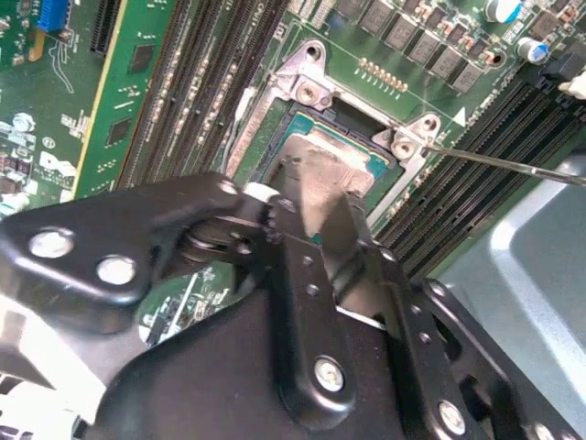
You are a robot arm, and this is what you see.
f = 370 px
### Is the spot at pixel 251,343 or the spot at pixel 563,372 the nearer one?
the spot at pixel 251,343

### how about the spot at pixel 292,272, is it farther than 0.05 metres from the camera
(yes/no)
yes

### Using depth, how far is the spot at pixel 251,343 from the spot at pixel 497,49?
0.136 metres

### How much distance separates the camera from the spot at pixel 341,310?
0.089 metres

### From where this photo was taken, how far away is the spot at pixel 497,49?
0.132 metres

